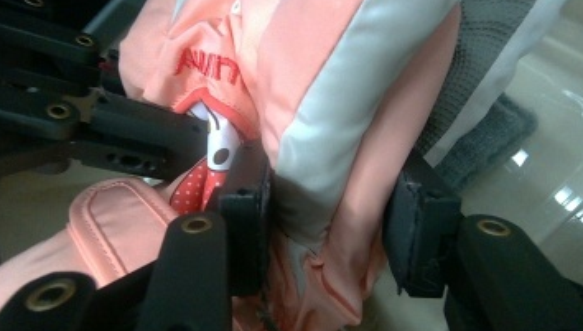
**Question:** What's the camera depth reading for the pink glove near (326, 79) in inches? Return JSON.
**Answer:** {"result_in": 2.7}

**Question:** How much distance separates the camera from the spot at pixel (348, 35) in inches? Return JSON.
**Answer:** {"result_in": 2.5}

**Question:** Tell which is farther away: the spot at pixel (10, 218) or the spot at pixel (61, 81). Return JSON.
**Answer:** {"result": "spot at pixel (10, 218)"}

**Question:** Can you tell how far the spot at pixel (134, 300) is from the camera in inches? Return JSON.
**Answer:** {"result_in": 2.4}

**Question:** Is the spot at pixel (493, 265) further away from the camera than the spot at pixel (560, 55)? Return JSON.
**Answer:** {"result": false}

**Question:** Depth of the spot at pixel (376, 155) from the viewer in inches? Return JSON.
**Answer:** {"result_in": 3.2}

